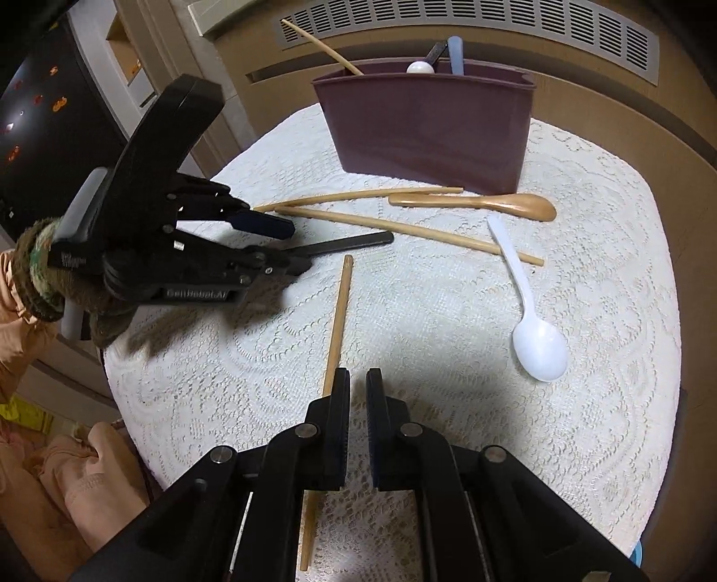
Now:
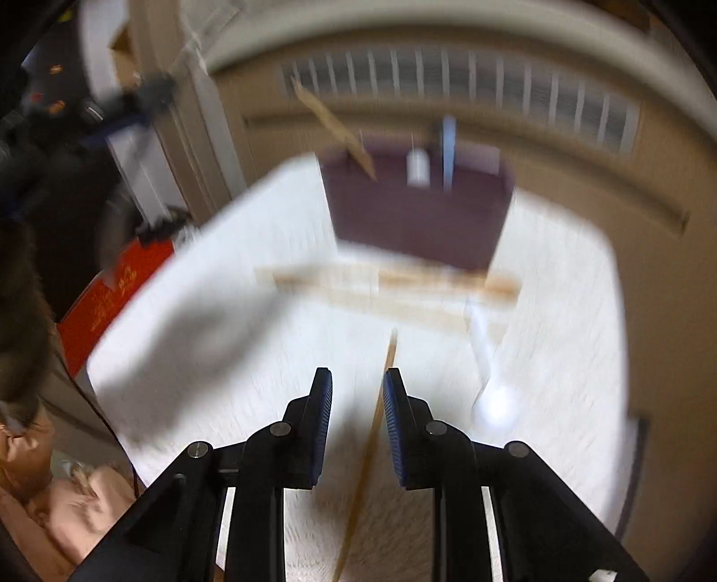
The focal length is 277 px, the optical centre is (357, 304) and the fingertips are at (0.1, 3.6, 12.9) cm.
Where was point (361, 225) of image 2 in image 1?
[366, 148]
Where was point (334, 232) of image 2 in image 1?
[340, 161]
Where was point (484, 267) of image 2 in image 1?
[510, 184]
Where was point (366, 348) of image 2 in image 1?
[383, 281]
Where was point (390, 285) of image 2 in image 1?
[402, 207]
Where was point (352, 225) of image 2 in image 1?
[357, 149]
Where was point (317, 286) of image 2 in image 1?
[320, 213]
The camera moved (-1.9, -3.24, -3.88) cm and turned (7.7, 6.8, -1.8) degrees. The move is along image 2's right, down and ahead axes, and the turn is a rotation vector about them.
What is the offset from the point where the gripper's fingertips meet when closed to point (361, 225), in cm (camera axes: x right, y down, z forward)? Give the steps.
Match in image 1: (366, 148)
Lens distortion: too large to triangulate
Depth ≈ 28.0 cm
Right of the camera ≈ 0.4 cm
Down from the camera ≈ -8.2 cm
Offset = (right, down, depth) − fingertips = (0.4, -8.2, 28.0) − (0.1, 3.6, 12.9) = (0.3, -11.8, 15.1) cm
Would the fingertips close on that exact spot? no
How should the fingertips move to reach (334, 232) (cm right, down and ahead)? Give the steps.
Match in image 1: (340, 161)
Lens distortion: too large to triangulate
Depth ≈ 30.9 cm
Right of the camera ≈ -2.6 cm
Down from the camera ≈ -8.3 cm
Offset = (right, down, depth) − fingertips = (-2.6, -8.3, 30.9) − (0.1, 3.6, 12.9) = (-2.7, -11.9, 18.0) cm
Would the fingertips close on that exact spot? no
